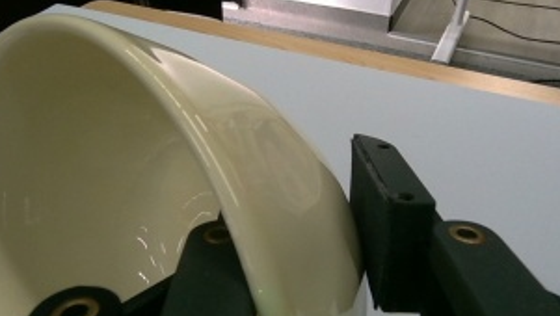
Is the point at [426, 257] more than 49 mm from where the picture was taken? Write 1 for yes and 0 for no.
1
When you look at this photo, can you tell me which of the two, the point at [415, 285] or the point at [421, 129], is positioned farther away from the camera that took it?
Farther: the point at [421, 129]
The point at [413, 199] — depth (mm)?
The camera is 75 mm from the point at [413, 199].
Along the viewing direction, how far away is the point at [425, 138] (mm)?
Depth: 341 mm.
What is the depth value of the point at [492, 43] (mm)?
Approximately 1794 mm.
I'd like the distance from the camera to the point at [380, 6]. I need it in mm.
Roughly 1853 mm.
